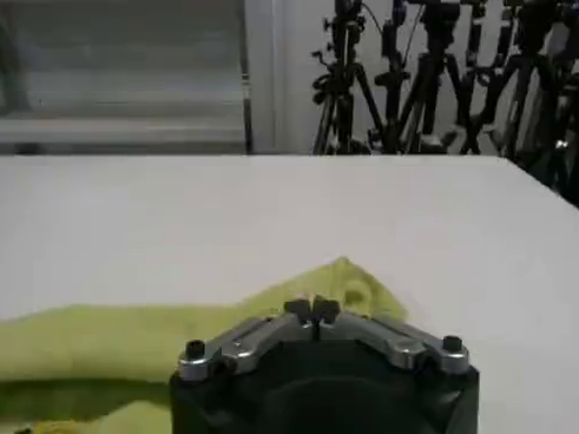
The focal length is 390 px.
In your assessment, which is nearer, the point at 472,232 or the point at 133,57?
the point at 472,232

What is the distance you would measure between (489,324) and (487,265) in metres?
0.079

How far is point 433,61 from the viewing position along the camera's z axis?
43.50 inches

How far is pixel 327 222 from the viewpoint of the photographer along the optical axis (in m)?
0.411

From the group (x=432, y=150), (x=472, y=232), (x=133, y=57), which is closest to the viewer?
(x=472, y=232)

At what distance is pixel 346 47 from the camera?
0.968m

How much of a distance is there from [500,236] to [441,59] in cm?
90.4

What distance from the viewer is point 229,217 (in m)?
0.429

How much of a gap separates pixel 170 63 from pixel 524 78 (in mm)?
1139

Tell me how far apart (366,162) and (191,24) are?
104.3 cm

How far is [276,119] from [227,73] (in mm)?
267

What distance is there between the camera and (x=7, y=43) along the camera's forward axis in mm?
1384

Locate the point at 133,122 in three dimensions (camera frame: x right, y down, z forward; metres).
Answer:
(-0.459, -0.280, 1.170)

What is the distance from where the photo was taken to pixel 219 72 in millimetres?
1394

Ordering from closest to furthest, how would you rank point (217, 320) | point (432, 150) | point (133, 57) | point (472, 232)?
point (217, 320)
point (472, 232)
point (432, 150)
point (133, 57)

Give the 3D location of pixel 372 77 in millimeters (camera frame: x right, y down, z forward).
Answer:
(318, -536, 1499)

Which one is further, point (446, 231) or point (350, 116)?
point (350, 116)

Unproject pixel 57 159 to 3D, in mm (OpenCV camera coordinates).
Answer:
(-373, -91, 636)

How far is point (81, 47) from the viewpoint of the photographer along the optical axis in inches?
54.63

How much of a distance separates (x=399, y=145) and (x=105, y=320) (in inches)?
41.83

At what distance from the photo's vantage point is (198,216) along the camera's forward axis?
43.1cm

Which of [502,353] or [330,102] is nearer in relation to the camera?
[502,353]

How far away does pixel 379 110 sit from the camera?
1394mm
